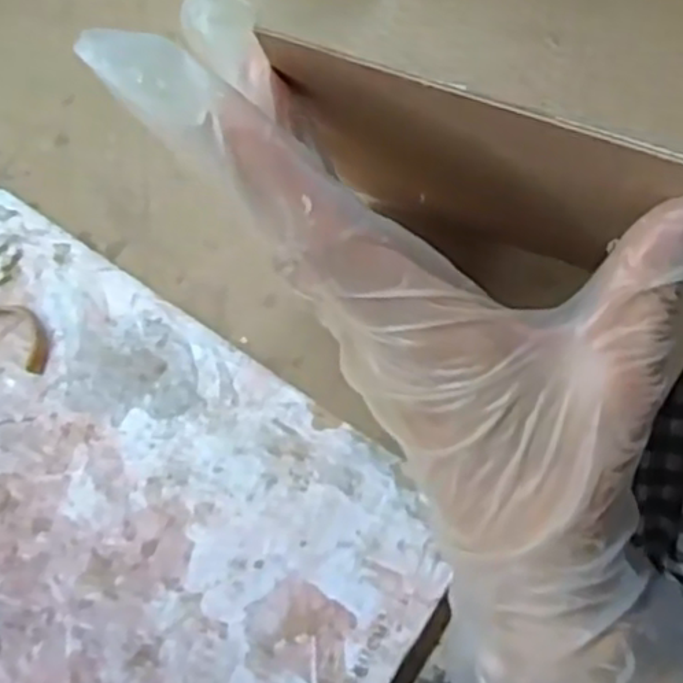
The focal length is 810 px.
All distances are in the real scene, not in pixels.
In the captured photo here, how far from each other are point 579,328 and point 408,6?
0.087 m

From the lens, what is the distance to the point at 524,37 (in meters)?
0.174

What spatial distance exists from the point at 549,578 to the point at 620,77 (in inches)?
4.84

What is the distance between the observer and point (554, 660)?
21.2cm

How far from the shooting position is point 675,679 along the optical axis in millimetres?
214

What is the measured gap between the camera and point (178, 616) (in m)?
0.283

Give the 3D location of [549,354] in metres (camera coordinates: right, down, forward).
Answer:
(0.051, 0.003, 0.192)

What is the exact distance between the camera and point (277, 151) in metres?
0.174

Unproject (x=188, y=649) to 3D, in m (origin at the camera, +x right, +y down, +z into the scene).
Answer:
(-0.046, 0.096, 0.281)

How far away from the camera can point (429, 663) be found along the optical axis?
285mm

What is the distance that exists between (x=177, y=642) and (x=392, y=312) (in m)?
0.152

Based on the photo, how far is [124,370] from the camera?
11.83 inches

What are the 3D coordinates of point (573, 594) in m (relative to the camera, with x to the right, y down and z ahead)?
(0.060, 0.063, 0.205)

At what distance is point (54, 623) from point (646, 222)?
0.742ft

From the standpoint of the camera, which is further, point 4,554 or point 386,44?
point 4,554

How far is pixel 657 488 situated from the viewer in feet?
1.167

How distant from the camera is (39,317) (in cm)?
30.6

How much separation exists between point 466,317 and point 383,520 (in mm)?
111

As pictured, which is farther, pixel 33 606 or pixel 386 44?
pixel 33 606

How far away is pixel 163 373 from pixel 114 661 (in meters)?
0.092
